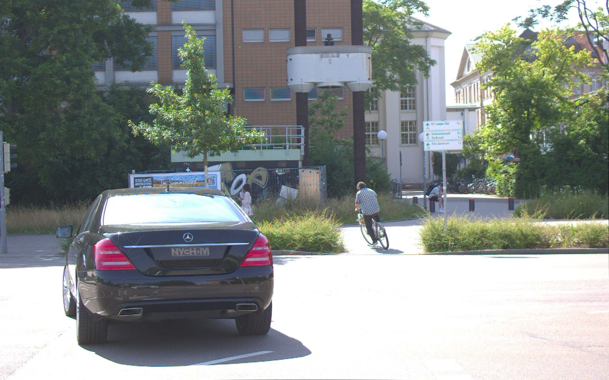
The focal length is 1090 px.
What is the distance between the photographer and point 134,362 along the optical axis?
943cm

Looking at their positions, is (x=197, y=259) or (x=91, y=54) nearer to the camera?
(x=197, y=259)

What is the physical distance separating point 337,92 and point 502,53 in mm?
15541

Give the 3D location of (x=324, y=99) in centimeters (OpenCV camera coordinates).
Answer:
(109, -436, 5494)

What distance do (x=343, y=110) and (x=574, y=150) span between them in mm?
15012

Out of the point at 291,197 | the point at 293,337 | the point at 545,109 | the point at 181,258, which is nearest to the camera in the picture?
the point at 181,258

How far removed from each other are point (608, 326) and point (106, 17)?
109 feet

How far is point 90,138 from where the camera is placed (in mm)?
41165

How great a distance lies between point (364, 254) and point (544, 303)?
13624mm

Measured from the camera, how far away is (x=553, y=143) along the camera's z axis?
66.9m

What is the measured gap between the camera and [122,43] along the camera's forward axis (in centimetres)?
4774

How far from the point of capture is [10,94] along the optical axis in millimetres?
38917

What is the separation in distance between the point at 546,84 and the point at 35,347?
56.1 metres

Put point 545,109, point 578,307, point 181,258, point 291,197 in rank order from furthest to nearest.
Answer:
point 545,109 → point 291,197 → point 578,307 → point 181,258

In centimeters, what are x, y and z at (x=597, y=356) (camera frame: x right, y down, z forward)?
(247, 142, 908)

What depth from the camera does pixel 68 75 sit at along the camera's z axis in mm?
40168

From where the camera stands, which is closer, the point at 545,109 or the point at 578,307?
the point at 578,307

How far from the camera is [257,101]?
6706cm

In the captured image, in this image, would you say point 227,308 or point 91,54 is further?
point 91,54

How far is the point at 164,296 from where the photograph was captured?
923 cm

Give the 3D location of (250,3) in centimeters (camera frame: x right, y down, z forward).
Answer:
(-321, -1122, 6707)

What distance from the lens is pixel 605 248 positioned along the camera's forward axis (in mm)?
26901

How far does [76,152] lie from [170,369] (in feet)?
109
